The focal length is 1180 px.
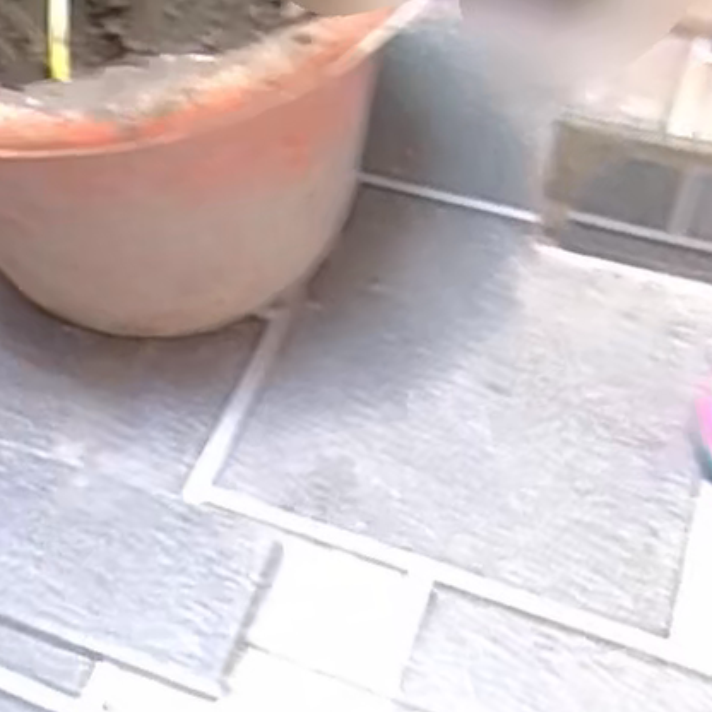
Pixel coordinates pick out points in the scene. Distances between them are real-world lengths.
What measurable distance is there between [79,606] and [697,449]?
0.872 ft

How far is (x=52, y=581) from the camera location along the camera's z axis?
1.554 ft

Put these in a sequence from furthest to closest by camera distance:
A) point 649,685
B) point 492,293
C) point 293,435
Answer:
1. point 492,293
2. point 293,435
3. point 649,685

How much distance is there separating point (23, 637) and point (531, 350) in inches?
10.11

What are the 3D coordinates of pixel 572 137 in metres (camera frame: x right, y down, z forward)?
(0.096, -0.098, 0.536)

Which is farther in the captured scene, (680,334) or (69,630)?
(680,334)

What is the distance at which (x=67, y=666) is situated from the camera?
0.460 m

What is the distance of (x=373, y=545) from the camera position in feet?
1.630

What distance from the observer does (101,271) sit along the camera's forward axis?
1.685 ft

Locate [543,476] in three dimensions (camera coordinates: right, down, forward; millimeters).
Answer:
(78, 50, 518)

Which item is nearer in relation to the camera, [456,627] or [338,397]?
[456,627]

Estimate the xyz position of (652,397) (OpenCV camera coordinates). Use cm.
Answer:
(12.9, 1.7, 54.1)

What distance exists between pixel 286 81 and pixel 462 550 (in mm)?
211

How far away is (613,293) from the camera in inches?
22.71

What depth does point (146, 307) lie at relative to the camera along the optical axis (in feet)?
1.761

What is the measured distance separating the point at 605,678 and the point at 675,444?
11.1 centimetres

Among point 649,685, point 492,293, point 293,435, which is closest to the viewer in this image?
point 649,685

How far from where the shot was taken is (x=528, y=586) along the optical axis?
0.488 metres

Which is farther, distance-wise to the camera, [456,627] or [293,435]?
[293,435]

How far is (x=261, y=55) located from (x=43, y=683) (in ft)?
0.831

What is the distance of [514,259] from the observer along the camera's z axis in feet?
1.934

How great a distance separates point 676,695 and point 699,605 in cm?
3.9

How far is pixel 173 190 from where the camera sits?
17.49 inches
